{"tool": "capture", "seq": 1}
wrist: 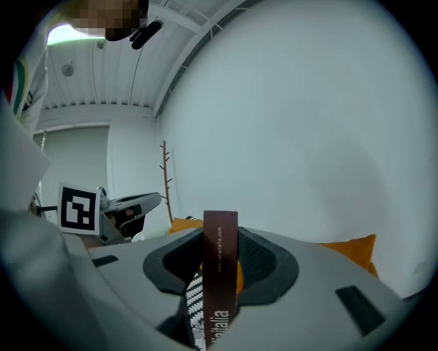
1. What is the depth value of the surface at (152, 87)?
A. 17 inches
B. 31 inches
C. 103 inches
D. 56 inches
D
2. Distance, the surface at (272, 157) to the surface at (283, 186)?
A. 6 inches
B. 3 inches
A
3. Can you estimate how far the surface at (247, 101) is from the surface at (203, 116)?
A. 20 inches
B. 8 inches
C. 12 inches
A
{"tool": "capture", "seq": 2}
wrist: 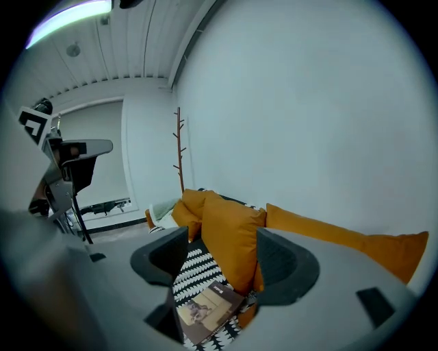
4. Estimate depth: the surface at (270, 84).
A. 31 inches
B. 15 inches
B
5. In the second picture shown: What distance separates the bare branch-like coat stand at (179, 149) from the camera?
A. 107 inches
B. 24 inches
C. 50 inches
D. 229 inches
C
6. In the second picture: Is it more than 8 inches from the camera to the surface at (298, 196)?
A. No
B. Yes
B
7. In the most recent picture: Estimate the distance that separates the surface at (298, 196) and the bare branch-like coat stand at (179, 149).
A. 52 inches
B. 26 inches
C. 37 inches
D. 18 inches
A
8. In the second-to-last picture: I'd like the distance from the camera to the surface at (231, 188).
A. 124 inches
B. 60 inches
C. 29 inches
C
